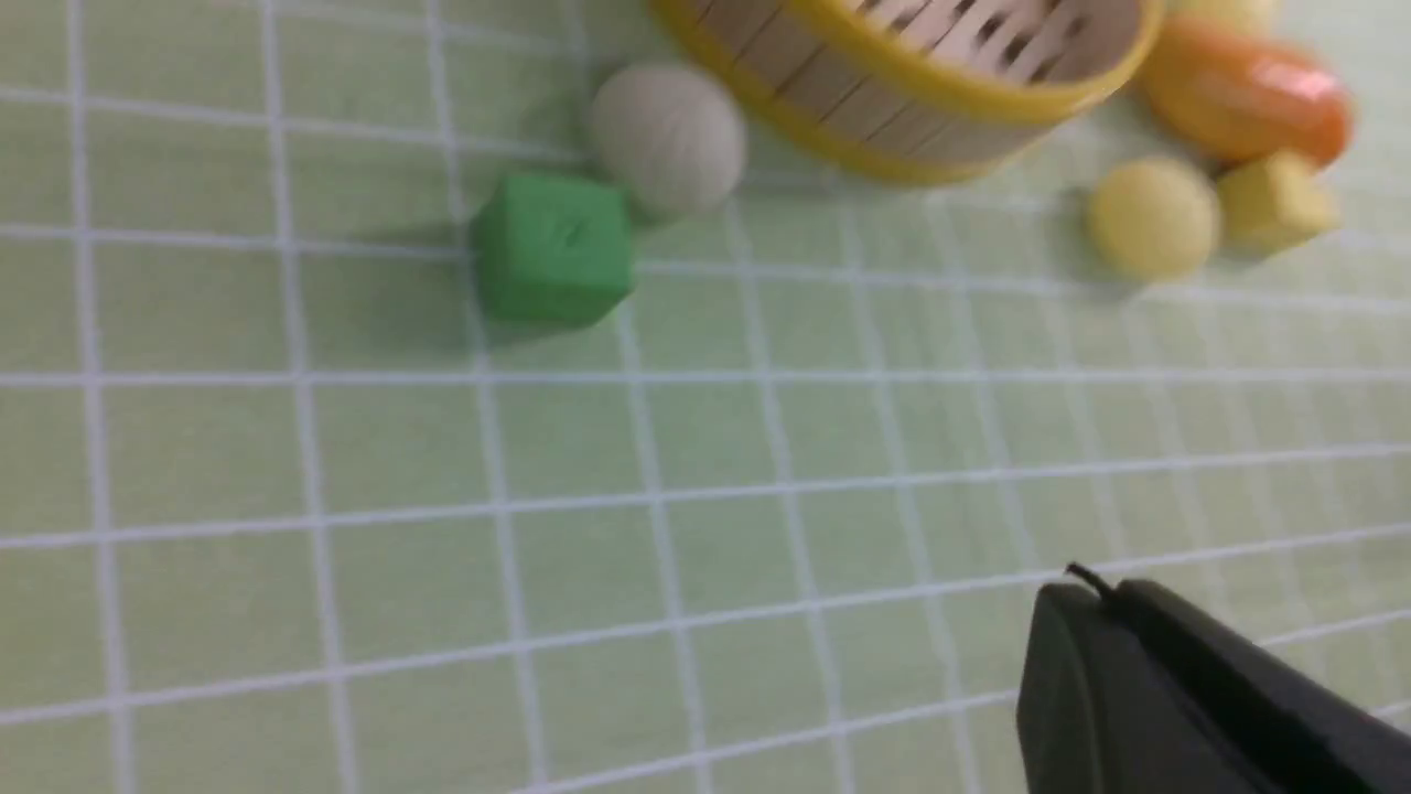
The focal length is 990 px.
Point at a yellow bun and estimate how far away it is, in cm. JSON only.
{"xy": [1153, 211], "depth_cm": 44.9}
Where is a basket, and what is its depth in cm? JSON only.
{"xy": [913, 86], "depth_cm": 33.6}
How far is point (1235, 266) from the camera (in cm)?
52.2
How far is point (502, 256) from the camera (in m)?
0.282
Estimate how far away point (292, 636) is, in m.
0.247
